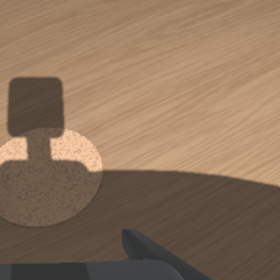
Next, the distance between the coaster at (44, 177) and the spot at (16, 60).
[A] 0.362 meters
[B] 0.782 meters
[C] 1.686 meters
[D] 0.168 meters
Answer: [D] 0.168 meters
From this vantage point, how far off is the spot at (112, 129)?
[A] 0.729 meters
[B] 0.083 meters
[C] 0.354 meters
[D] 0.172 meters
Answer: [C] 0.354 meters
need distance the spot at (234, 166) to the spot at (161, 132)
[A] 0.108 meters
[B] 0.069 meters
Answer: [B] 0.069 meters
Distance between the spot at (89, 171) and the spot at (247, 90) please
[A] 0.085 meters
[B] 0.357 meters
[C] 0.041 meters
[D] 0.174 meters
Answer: [D] 0.174 meters
